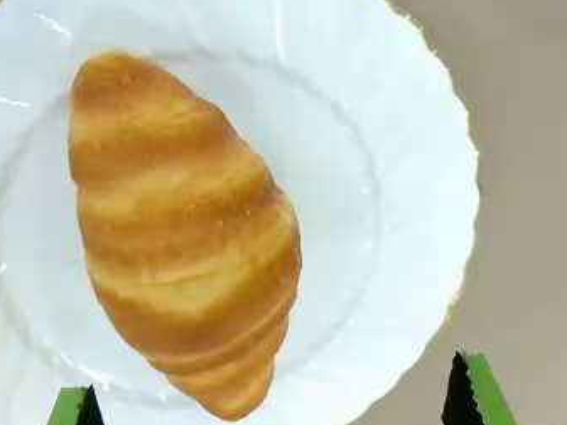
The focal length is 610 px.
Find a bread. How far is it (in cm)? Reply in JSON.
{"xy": [181, 235], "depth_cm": 17.4}
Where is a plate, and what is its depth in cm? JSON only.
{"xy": [392, 105], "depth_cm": 20.7}
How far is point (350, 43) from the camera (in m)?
0.194
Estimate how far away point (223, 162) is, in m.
0.180
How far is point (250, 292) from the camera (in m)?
0.186
